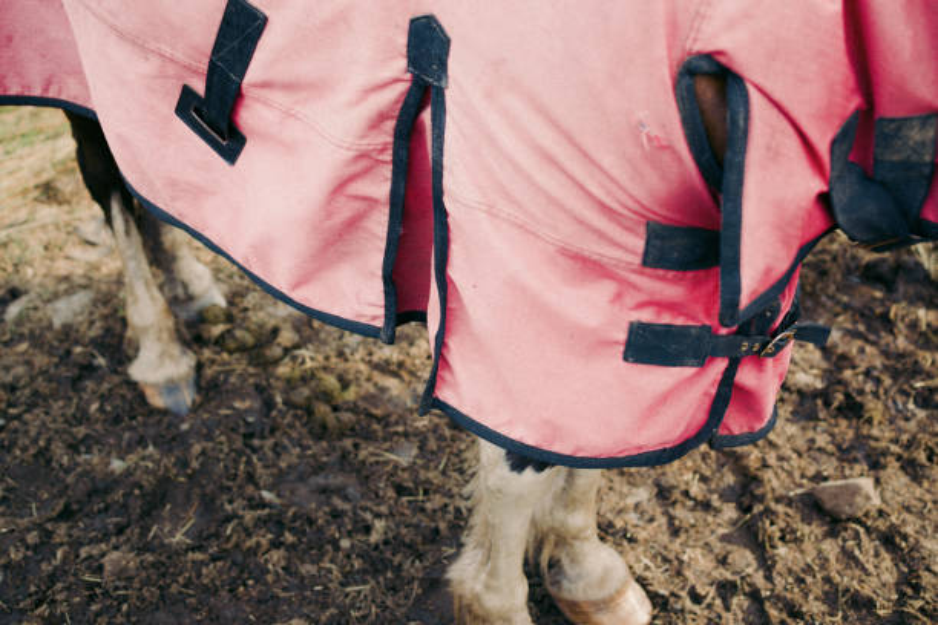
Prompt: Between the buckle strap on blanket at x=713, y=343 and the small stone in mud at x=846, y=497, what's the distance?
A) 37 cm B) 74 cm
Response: B

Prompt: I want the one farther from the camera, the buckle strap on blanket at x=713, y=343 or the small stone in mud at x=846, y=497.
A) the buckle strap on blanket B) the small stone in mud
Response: B

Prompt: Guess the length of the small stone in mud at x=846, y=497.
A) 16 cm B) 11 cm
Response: B

